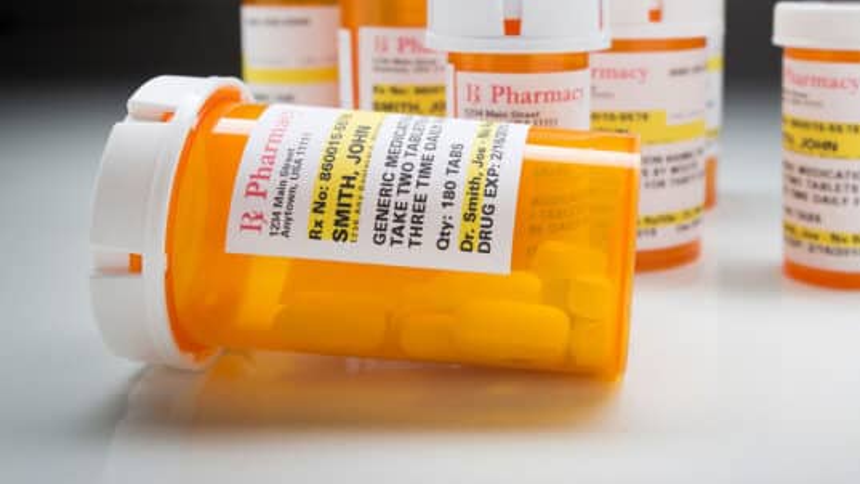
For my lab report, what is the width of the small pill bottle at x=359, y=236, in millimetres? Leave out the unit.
36
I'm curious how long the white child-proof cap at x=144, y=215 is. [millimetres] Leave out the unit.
41
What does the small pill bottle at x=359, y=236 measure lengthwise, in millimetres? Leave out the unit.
80
